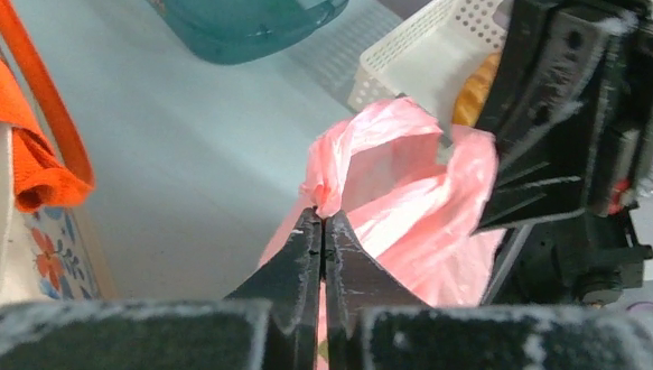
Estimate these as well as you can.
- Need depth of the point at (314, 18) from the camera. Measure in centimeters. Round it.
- Approximately 57 cm.
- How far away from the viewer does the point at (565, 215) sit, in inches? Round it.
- Approximately 9 in.
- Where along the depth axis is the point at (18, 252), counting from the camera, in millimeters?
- Approximately 270 mm.
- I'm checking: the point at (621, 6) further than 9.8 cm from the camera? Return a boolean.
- True
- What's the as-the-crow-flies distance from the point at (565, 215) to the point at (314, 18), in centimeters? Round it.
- Approximately 42 cm.
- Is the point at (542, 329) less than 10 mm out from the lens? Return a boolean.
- False
